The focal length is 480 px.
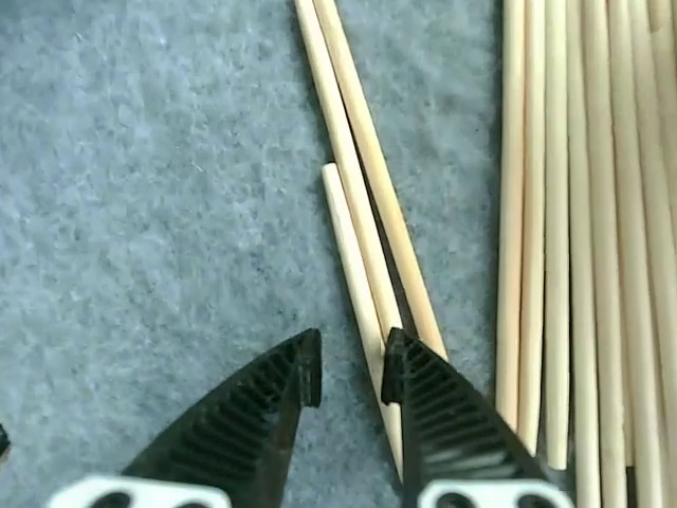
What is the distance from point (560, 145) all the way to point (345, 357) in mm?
84

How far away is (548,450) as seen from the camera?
0.131m

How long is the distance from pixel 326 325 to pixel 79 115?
0.302 feet

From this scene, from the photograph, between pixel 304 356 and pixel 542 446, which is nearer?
pixel 304 356

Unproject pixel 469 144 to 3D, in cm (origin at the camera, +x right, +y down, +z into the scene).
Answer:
(3.4, -3.2, 13.7)

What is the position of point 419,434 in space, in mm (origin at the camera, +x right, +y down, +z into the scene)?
(13, 34, 89)

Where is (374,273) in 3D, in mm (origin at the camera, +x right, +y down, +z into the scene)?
(7, 5, 131)

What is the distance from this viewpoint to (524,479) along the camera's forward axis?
0.258 feet

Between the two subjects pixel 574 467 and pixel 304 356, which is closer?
pixel 304 356

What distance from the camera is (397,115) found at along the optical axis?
13.7 cm

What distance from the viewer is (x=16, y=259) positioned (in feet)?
0.439

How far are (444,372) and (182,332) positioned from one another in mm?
73

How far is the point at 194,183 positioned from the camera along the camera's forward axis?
0.135 meters

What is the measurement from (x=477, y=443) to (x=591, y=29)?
11.4cm

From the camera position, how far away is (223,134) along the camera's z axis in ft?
0.446

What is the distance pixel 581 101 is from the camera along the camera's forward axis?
13.2 centimetres

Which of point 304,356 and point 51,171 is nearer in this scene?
point 304,356

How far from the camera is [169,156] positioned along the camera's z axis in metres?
0.136

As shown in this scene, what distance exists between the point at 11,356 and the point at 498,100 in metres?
0.155

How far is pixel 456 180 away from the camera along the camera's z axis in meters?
0.137

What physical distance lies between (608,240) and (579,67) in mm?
49
